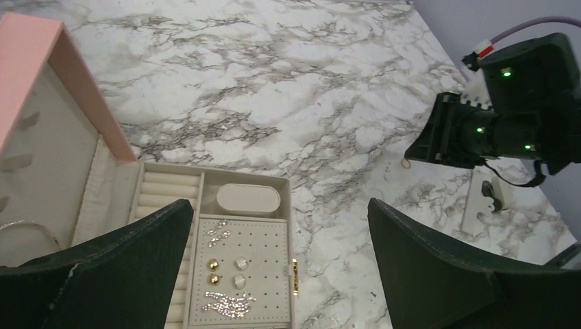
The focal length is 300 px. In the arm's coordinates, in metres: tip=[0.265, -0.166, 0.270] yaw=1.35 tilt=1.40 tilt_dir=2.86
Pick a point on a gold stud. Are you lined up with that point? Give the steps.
Gold stud: at (212, 263)
Where the gripper would land if lowered vertically: (226, 270)
Gap right in the picture: about -0.015 m
Gap up in the picture: about 0.006 m
Picture right, in the arm's axes = (cos(yaw), sin(yaw)) = (cos(1.35), sin(1.35)) = (0.219, 0.976)
Picture up, in the arm's axes = (-sin(yaw), cos(yaw)) = (-0.976, 0.219)
Move = gap right * picture right + gap up * picture up = -0.015 * (0.219, 0.976) + 0.006 * (-0.976, 0.219) = (-0.009, -0.013) m
Goal = tip + move = (0.265, -0.166) + (-0.009, -0.013) = (0.256, -0.179) m
Distance to move = sqrt((-0.009)^2 + (-0.013)^2) = 0.016 m
Lined up (within 0.02 m)? 0.016 < 0.02, so yes
